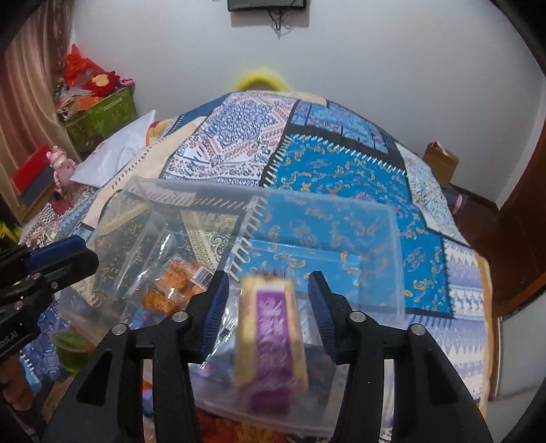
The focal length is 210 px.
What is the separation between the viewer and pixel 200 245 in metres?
0.224

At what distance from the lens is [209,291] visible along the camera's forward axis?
0.095 metres

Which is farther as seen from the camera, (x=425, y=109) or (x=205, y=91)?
(x=205, y=91)

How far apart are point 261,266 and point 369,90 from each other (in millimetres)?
1184

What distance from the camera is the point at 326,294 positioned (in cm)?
9.1

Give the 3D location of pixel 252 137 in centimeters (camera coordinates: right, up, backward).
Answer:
(-2.4, 14.7, -33.0)

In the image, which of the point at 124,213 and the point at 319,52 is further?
the point at 319,52

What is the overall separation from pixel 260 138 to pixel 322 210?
0.673 ft

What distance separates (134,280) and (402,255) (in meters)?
0.299

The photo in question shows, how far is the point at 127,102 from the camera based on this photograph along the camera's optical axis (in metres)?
1.093

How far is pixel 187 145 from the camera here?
0.323 m

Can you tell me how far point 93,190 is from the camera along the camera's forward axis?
22.38 inches

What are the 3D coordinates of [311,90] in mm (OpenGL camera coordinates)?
(248, 758, -985)

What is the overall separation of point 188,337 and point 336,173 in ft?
0.896

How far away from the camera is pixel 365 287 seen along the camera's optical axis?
0.181 m

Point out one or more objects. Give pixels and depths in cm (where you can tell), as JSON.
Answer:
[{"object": "cake", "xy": [269, 327], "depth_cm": 9.1}, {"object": "clear bin", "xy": [382, 245]}]

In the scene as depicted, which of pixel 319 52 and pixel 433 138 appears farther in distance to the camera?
pixel 433 138

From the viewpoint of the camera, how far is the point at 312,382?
0.135 metres
